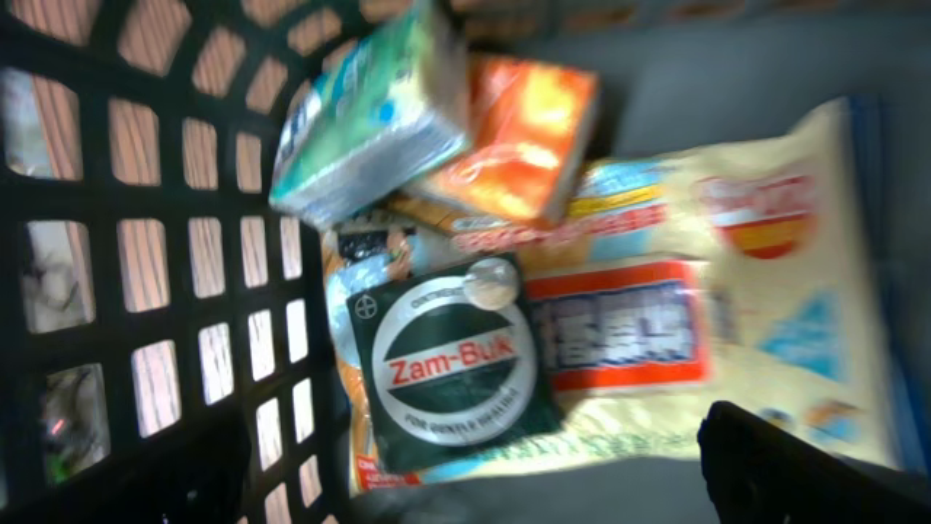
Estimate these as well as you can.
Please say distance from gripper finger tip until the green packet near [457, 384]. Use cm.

It's 6.2 cm.

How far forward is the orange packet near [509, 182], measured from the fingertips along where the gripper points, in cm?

About 8.2 cm along the axis.

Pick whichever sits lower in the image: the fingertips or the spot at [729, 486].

The spot at [729, 486] is lower in the image.

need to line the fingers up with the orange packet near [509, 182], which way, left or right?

Looks like right.

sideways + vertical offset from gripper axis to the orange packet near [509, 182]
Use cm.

Shift 1.4 cm to the right and 2.7 cm up.

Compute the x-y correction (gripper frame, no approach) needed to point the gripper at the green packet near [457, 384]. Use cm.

The alignment correction needed for the green packet near [457, 384] in the tool frame is 0.3 cm to the left and 3.3 cm down.

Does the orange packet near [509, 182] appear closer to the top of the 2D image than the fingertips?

Yes.

